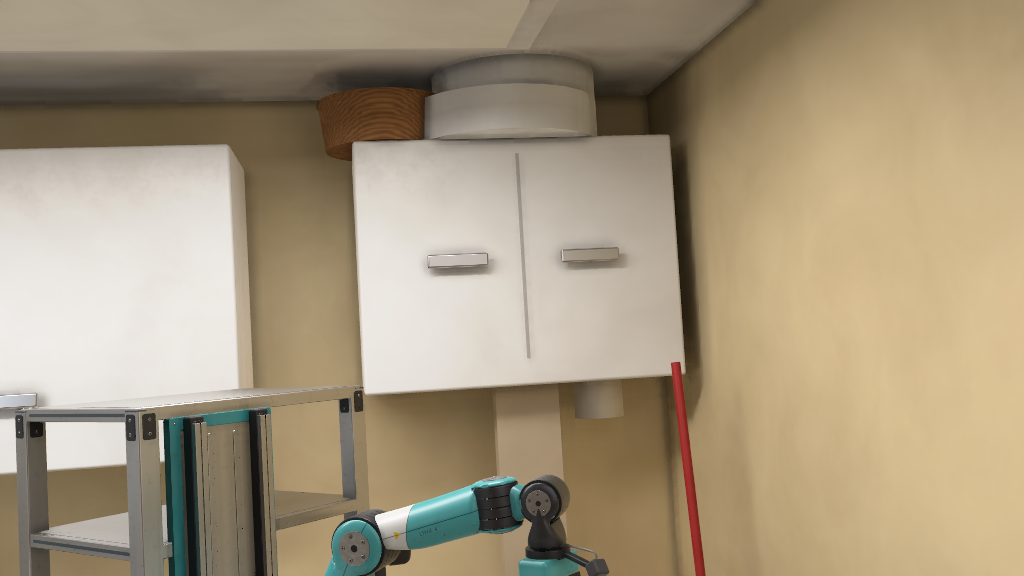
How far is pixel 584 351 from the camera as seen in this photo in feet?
9.573

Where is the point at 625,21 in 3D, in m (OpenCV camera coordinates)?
(0.307, -0.722, 2.613)

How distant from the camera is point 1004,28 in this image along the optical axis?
5.207 feet

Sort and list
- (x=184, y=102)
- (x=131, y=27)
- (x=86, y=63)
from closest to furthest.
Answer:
(x=131, y=27)
(x=86, y=63)
(x=184, y=102)

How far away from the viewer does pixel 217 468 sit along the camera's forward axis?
170.4cm

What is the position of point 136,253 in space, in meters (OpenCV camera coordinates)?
(-1.059, -0.097, 2.722)

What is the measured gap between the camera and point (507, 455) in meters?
2.980

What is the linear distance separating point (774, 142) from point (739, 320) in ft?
1.761

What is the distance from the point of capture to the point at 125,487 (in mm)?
3074

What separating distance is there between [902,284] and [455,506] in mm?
1019

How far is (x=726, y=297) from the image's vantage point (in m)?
2.808

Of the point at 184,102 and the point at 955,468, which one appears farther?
the point at 184,102

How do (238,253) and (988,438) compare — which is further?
(238,253)

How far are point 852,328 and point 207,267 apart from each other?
1742mm

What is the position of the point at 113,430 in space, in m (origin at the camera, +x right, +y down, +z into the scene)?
(-1.108, 0.396, 2.683)

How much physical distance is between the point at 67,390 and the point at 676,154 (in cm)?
197.5

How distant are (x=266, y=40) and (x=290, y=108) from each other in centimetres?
102.2

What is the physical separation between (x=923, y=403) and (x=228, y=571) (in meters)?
1.335

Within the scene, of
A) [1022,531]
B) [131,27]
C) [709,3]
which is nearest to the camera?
[1022,531]

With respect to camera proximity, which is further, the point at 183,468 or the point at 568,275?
the point at 568,275

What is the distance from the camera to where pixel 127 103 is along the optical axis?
3.148 m

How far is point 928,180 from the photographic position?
181.3cm

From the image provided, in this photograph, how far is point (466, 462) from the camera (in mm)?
3257
